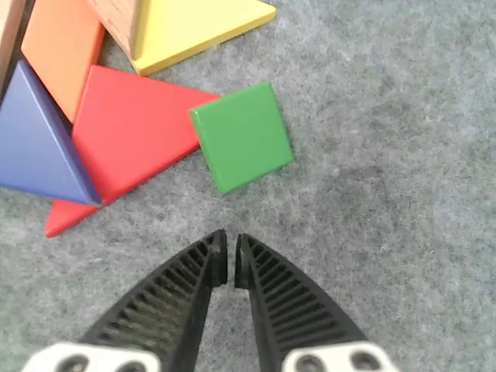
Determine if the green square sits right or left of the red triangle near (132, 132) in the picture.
right
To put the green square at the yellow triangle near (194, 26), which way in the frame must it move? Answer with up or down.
up
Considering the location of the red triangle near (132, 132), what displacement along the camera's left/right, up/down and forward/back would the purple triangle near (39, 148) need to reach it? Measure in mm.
27 right, then 8 up, then 15 forward
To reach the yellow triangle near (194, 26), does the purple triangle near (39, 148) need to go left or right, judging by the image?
right
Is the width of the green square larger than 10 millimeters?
yes
